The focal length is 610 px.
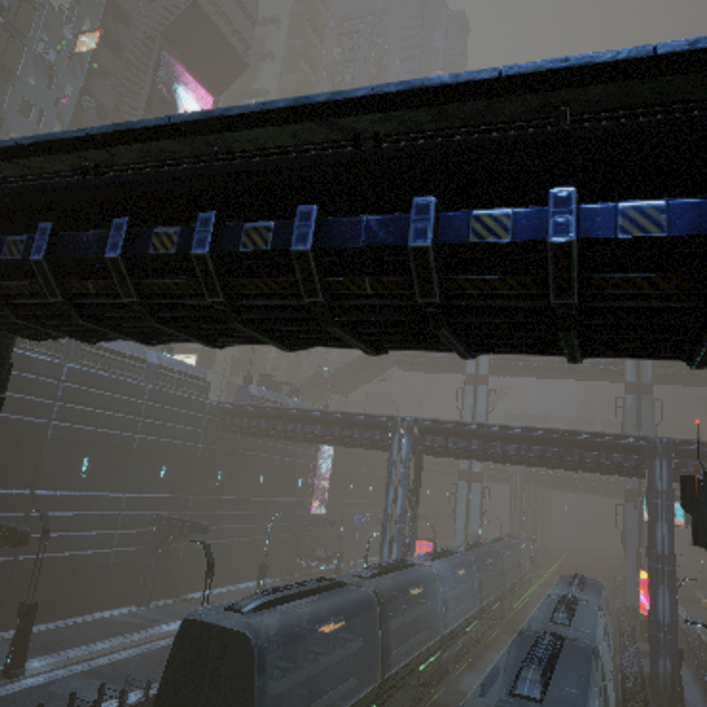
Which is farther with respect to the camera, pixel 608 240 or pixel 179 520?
pixel 179 520

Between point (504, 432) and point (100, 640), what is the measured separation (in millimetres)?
22254

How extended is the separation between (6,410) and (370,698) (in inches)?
748

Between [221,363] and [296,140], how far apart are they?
69.8 m

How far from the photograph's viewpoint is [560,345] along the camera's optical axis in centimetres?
734

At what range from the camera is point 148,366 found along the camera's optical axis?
1405 inches

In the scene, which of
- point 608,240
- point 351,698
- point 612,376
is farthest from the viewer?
point 612,376

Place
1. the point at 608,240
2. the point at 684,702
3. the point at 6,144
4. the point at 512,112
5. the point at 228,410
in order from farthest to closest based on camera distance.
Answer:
the point at 228,410 → the point at 684,702 → the point at 6,144 → the point at 512,112 → the point at 608,240

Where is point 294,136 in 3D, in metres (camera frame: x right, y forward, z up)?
(-0.71, 6.98, 2.57)

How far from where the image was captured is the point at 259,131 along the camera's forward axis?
6.88 meters

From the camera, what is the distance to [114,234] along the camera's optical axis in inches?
301

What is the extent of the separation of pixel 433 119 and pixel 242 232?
2.51 meters

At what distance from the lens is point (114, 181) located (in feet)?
25.2

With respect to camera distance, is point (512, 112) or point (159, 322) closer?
point (512, 112)

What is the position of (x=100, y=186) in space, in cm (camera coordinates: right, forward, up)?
(-331, 776, 220)

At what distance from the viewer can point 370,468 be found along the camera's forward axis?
226 feet

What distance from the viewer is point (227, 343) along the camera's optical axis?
971 centimetres

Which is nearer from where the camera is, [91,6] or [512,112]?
[512,112]

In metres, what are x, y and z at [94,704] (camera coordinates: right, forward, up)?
(-7.52, 18.64, -10.02)

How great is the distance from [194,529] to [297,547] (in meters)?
18.4

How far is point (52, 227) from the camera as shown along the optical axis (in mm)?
8140

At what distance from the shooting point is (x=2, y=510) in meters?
27.3

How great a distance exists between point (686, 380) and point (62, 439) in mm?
51036
